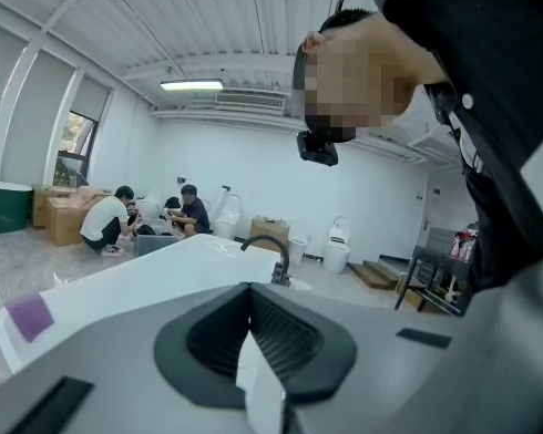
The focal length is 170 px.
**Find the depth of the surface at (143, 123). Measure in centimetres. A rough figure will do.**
The surface at (143, 123) sits about 273cm away.

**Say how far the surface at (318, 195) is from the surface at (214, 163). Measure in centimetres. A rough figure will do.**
Approximately 227cm.

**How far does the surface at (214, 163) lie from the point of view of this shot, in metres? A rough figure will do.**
Maybe 3.29m.

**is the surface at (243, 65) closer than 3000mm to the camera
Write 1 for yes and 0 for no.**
1

